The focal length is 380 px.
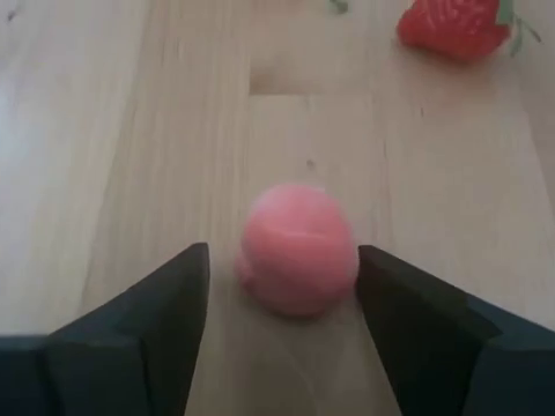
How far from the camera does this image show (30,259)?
11.3cm

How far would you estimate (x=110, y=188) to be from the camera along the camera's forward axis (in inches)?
4.81

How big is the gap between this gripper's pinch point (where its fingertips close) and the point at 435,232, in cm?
4.6

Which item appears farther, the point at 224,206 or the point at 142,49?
the point at 142,49

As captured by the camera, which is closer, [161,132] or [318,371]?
[318,371]

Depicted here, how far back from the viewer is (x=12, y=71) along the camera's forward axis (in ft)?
0.473

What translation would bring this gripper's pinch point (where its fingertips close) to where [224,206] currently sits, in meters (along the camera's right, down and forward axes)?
(-0.019, -0.019, 0.010)

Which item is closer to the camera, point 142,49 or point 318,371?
point 318,371

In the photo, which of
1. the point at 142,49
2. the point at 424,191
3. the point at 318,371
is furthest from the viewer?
the point at 142,49

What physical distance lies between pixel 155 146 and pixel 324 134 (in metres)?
0.059

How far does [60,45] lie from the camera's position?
0.149m

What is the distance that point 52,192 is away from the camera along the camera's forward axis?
0.400 ft

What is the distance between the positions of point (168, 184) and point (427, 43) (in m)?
0.102

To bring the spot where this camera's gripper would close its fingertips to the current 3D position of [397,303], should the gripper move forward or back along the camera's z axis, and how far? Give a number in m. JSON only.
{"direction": "back", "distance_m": 0.025}

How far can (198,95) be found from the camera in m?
0.137

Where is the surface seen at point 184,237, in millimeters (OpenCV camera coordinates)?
(-29, 9, 115)

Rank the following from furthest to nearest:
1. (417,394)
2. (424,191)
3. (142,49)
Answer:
(142,49) > (424,191) > (417,394)

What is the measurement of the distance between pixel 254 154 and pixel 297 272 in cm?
5.4

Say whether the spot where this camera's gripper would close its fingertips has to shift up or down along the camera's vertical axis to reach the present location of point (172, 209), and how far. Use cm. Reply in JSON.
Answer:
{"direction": "up", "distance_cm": 1.8}

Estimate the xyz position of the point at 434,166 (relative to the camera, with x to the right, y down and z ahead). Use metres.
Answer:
(0.050, -0.013, 0.124)

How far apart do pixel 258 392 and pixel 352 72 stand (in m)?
0.111

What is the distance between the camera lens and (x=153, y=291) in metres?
0.072

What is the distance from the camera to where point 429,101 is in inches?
5.27

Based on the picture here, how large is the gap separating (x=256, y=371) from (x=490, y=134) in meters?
0.106

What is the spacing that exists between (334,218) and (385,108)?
0.205 feet

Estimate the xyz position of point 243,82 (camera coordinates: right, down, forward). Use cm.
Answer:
(-1.3, -4.7, 13.9)

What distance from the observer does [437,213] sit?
0.117 metres
